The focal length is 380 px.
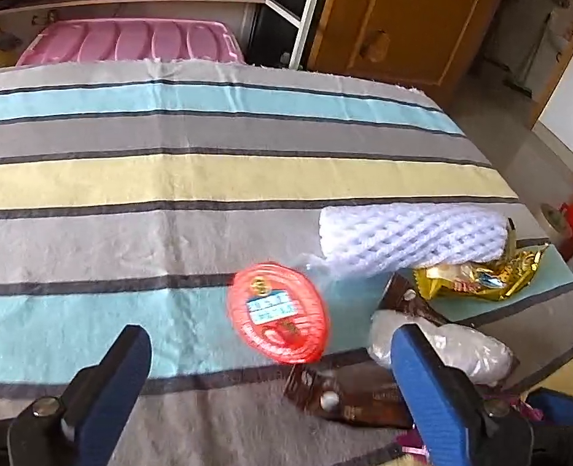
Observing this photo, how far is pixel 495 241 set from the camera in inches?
7.62

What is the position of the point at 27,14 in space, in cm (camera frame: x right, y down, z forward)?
(-74.5, -63.8, 77.1)

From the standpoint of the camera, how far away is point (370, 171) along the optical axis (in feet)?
0.934

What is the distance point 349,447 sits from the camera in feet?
0.471

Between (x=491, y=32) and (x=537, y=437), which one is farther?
(x=491, y=32)

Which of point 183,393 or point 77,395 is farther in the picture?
point 183,393

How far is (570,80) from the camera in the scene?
1.799 metres

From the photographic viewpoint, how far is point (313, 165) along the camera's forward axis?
0.271 meters

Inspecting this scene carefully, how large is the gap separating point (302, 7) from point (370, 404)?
1.143 metres

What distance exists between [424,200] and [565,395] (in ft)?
0.583

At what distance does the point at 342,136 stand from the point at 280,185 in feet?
0.312

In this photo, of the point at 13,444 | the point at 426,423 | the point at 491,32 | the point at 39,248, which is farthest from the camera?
the point at 491,32

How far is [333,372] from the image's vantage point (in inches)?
6.57

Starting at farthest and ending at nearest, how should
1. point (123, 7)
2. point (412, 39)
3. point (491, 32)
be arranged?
point (491, 32) → point (412, 39) → point (123, 7)

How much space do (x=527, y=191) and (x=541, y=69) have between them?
7.245ft

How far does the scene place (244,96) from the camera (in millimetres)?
316

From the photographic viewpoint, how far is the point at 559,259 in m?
0.282

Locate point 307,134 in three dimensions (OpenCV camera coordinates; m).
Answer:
(0.017, -0.079, 0.297)

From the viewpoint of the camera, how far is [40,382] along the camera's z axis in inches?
4.91

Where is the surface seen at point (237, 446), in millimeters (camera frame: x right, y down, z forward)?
(-19, 85, 133)

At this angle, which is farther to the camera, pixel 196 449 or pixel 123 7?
pixel 123 7

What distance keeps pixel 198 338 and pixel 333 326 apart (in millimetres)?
67

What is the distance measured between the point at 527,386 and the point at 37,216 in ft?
1.000
